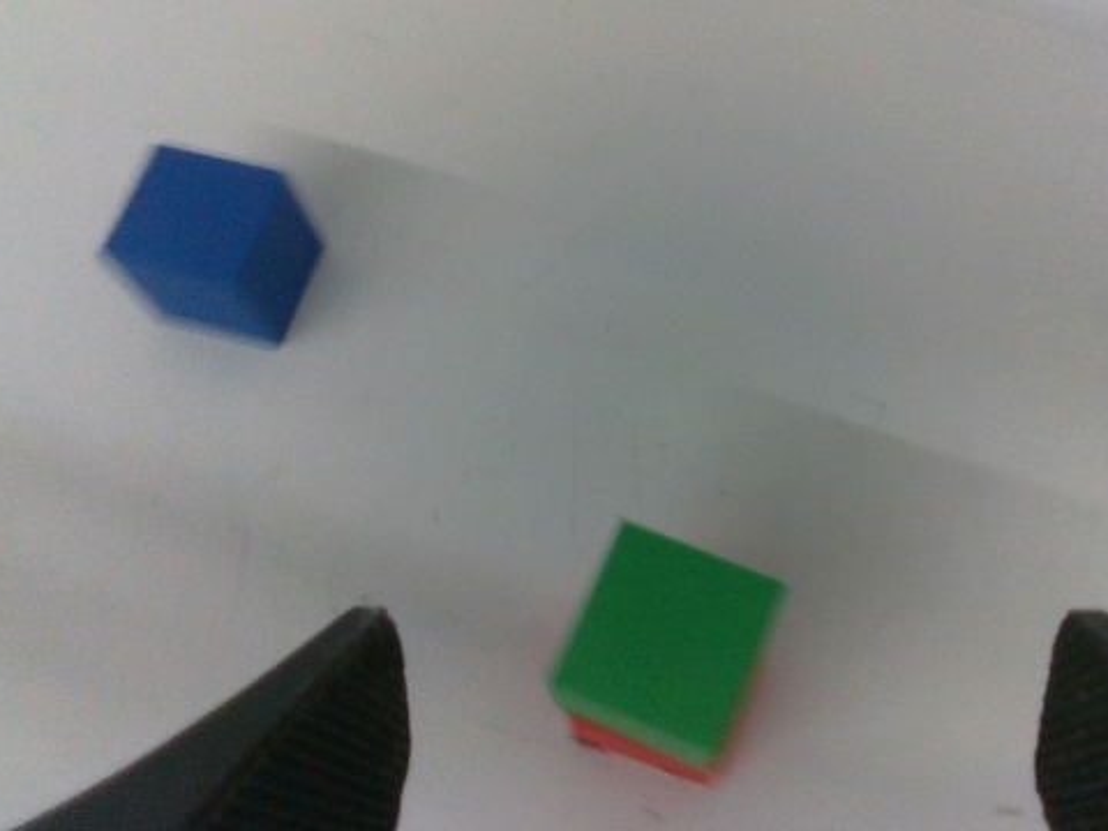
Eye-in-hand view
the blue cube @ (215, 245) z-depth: 380 mm
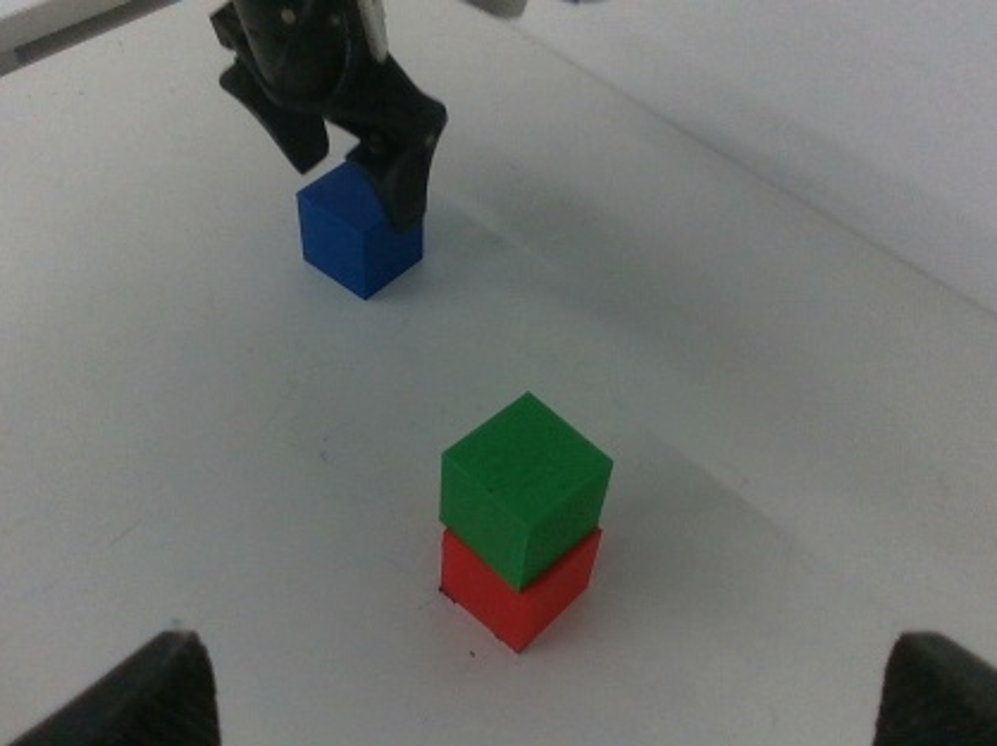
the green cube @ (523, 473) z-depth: 427 mm
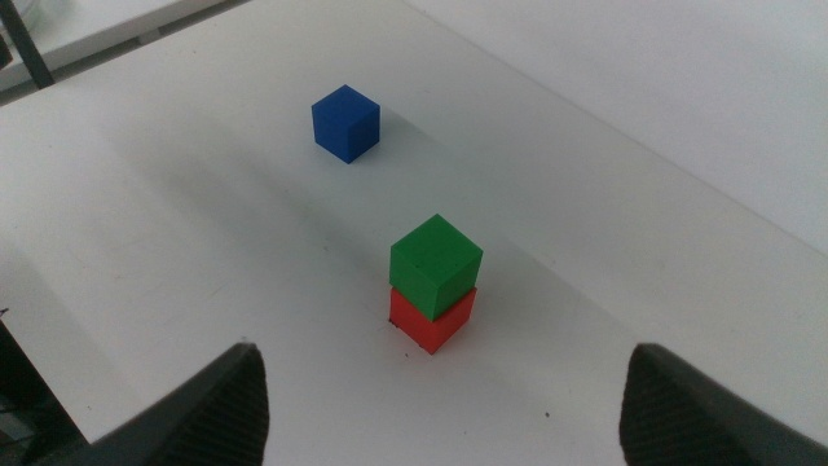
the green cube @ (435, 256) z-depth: 428 mm
